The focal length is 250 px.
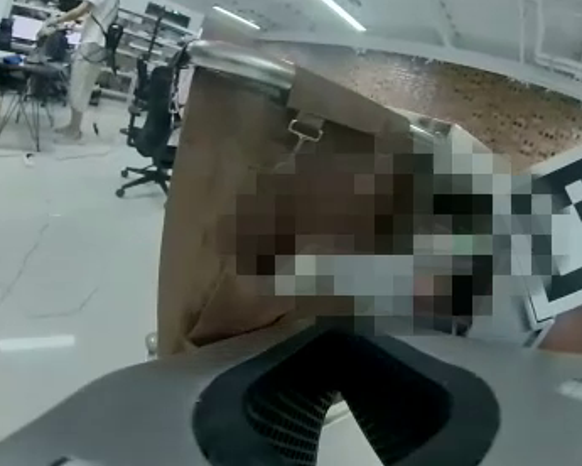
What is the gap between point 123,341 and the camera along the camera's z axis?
2.972 feet

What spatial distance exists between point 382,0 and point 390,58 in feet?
2.758

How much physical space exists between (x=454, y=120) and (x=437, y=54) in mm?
938

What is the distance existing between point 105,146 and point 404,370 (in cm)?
319.8

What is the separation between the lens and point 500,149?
2.241m

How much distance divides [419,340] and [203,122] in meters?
0.231

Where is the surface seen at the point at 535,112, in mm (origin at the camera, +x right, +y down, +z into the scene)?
(2767, -1242, 1885)

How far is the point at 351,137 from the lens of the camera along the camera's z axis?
22.7cm

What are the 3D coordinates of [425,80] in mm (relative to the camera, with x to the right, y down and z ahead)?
(1764, -1964, 2643)

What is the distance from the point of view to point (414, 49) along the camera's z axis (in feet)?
8.508

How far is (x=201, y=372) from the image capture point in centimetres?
7.6

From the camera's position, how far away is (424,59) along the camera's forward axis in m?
2.603

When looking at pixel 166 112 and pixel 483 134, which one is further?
pixel 483 134

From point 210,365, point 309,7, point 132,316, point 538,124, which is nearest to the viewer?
point 210,365

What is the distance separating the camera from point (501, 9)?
1340 millimetres

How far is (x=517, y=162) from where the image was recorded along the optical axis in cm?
214.5

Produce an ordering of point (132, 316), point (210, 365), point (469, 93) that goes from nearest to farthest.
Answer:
point (210, 365) < point (132, 316) < point (469, 93)

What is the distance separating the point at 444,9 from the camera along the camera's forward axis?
181.2 cm

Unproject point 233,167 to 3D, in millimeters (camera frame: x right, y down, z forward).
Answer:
(-53, -58, 227)

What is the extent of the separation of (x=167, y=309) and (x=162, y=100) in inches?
63.53

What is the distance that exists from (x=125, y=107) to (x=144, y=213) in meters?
3.436

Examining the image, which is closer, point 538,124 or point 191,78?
point 191,78

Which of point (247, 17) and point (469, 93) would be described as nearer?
point (469, 93)
